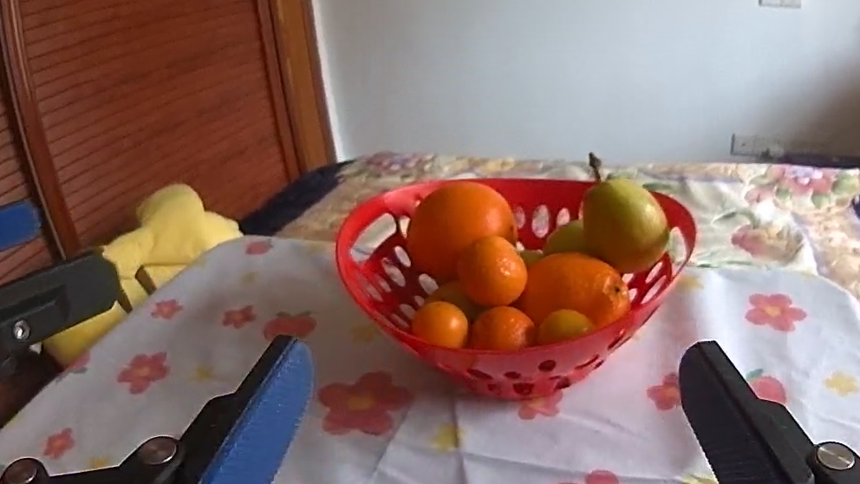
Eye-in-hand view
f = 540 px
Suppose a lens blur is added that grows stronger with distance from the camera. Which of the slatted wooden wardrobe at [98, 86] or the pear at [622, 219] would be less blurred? The pear
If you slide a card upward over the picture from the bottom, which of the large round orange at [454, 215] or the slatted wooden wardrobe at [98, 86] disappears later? The slatted wooden wardrobe
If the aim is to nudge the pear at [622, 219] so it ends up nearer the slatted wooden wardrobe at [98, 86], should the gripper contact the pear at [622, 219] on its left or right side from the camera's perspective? Right
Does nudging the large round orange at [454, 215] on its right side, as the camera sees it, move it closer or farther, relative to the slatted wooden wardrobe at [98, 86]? Closer
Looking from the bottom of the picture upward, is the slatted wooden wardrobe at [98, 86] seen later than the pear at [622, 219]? Yes
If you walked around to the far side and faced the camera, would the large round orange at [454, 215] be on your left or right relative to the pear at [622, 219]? Right
